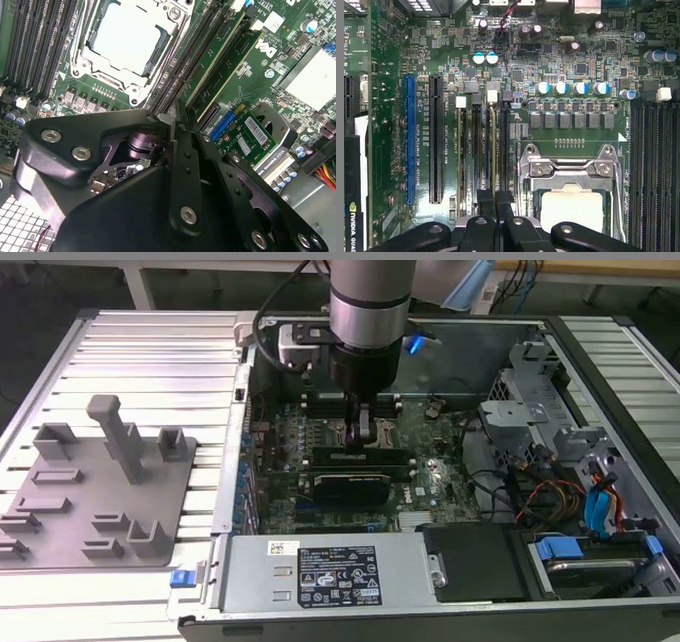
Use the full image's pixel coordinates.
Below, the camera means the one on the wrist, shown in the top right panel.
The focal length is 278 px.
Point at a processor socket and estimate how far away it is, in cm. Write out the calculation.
Location: (572, 204)
Edge pixels: (518, 191), (621, 192)
Span in the image = sqrt((621 - 518)**2 + (192 - 191)**2) = 103 px
True span ~ 7.3 cm
Depth = focal length * true span / span in the image = 278 * 7.3 / 103 = 19.7 cm
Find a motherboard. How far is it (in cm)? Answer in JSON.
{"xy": [393, 30], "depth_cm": 15.7}
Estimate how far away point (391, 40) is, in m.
0.154
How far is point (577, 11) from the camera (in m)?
0.169
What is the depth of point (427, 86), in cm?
20.0
